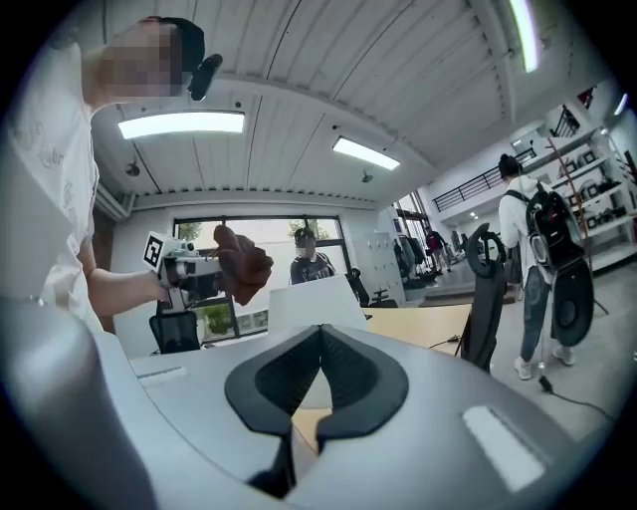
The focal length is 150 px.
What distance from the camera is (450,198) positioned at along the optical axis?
4.381m

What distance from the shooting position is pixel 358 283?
245.9 centimetres

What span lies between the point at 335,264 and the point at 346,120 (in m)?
2.766

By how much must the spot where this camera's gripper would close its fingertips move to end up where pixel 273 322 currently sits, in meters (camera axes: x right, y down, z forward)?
(-0.064, 0.050, 0.098)

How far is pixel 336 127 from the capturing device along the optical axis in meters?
1.627

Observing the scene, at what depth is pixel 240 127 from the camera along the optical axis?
1.051m

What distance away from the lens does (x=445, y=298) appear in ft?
8.014

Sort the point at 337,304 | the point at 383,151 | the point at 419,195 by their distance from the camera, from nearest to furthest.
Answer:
the point at 337,304, the point at 383,151, the point at 419,195

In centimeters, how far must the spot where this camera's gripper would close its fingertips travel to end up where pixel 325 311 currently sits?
9.8

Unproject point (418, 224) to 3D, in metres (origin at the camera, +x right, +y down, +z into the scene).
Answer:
(3.744, -1.056, 5.181)

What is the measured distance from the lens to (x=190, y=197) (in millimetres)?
2010

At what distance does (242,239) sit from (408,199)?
6759 mm

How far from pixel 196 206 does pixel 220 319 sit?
200.7 centimetres

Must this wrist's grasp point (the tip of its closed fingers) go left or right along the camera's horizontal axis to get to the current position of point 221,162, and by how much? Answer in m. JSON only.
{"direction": "left", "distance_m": 1.420}

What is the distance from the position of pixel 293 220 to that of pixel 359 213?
1.789 metres

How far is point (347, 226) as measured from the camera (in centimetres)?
356.5

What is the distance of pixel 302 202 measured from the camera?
9.966 ft

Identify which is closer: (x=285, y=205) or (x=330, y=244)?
(x=285, y=205)

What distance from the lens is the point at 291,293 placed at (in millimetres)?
207

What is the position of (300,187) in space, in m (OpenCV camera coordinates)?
(-0.425, -1.289, 2.871)

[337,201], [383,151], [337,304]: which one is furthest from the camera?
[337,201]

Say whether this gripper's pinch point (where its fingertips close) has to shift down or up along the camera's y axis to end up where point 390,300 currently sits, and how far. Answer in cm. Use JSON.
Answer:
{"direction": "down", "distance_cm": 73.3}

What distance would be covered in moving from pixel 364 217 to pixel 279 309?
4063mm

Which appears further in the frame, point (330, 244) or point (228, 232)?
point (330, 244)

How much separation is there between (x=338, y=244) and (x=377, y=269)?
1144 millimetres

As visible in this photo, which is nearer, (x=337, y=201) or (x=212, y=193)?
(x=212, y=193)

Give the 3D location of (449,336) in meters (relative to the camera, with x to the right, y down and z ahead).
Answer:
(0.518, 0.341, 0.453)
